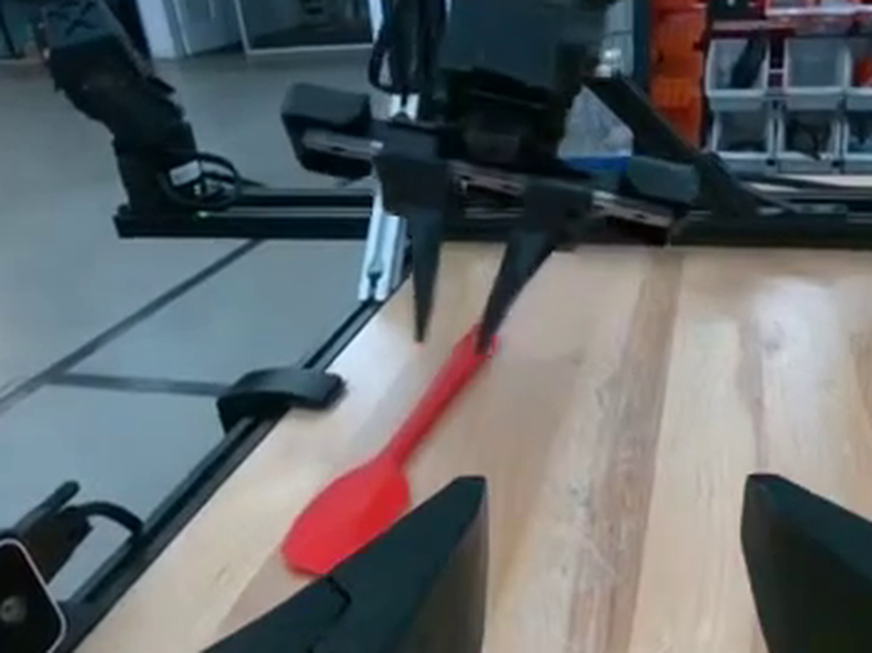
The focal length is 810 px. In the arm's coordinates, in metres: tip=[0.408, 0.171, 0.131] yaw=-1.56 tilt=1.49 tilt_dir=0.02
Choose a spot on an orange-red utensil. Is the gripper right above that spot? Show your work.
Orange-red utensil: at (363, 500)
Going straight down, the gripper lands: below the picture
Offset right in the picture ≈ -0.090 m
Offset up in the picture ≈ 0.181 m
Picture right, in the arm's axes = (cos(yaw), sin(yaw)) = (cos(-1.56), sin(-1.56)) = (0.011, -1.000)
Picture up, in the arm's axes = (-sin(yaw), cos(yaw)) = (1.000, 0.011)
Move = offset right * picture right + offset up * picture up = -0.090 * (0.011, -1.000) + 0.181 * (1.000, 0.011) = (0.180, 0.092) m
Goal = tip + move = (0.408, 0.171) + (0.180, 0.092) = (0.588, 0.263) m
Length of the move = sqrt(0.180^2 + 0.092^2) = 0.202 m
Lined up (within 0.02 m)? 0.202 >= 0.02, so no
